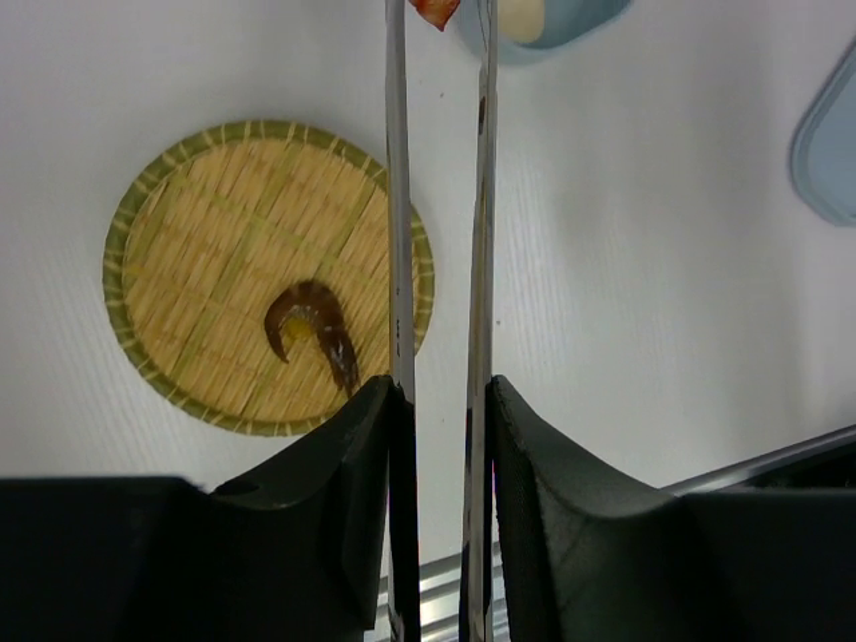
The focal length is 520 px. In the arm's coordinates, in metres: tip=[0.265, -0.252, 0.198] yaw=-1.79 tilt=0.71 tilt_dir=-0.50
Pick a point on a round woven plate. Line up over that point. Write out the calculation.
Round woven plate: at (129, 266)
Where the gripper would land: (376, 300)
Offset right in the picture: about -0.133 m
Offset up in the picture: about 0.026 m
Picture right, in the arm's axes = (cos(yaw), sin(yaw)) = (cos(-1.79), sin(-1.79)) = (-0.217, -0.976)
Picture up, in the arm's axes = (-sin(yaw), cos(yaw)) = (0.976, -0.217)
Move = offset right * picture right + offset up * picture up = -0.133 * (-0.217, -0.976) + 0.026 * (0.976, -0.217) = (0.054, 0.124) m
New position = tip + move = (0.265, -0.252) + (0.054, 0.124) = (0.319, -0.128) m
Length of the move = sqrt(0.054^2 + 0.124^2) = 0.135 m
Lined up already (within 0.02 m)? 0.135 >= 0.02, so no
